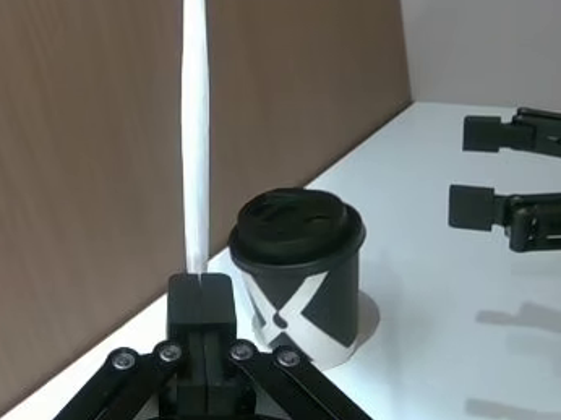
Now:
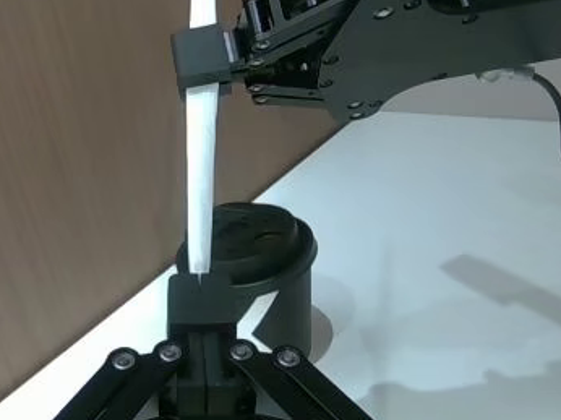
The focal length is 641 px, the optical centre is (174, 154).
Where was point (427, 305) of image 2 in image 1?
[474, 292]
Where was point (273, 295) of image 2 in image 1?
[322, 276]
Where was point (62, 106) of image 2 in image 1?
[119, 94]
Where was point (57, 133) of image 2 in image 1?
[115, 121]
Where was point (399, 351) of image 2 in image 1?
[445, 335]
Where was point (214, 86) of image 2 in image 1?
moved
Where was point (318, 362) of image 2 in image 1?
[365, 343]
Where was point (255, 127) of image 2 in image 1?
[305, 116]
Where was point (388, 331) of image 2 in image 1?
[434, 316]
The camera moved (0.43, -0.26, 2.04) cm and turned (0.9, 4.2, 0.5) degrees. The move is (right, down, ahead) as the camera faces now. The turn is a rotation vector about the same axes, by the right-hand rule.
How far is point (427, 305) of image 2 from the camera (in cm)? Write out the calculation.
Match in image 1: (474, 292)
Lens distortion: small
Without the rotation = (474, 292) rotated by (-0.9, -4.2, -0.5) degrees = (421, 296)
Parallax in y = 296 − 305 = -9 px, too small to triangulate
Depth ≈ 47.3 cm
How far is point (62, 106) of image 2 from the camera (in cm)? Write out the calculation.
Match in image 1: (119, 94)
Lens distortion: small
Without the rotation = (119, 94) rotated by (-0.9, -4.2, -0.5) degrees = (71, 104)
Parallax in x = 71 − 62 = 9 px, too small to triangulate
Depth ≈ 48.9 cm
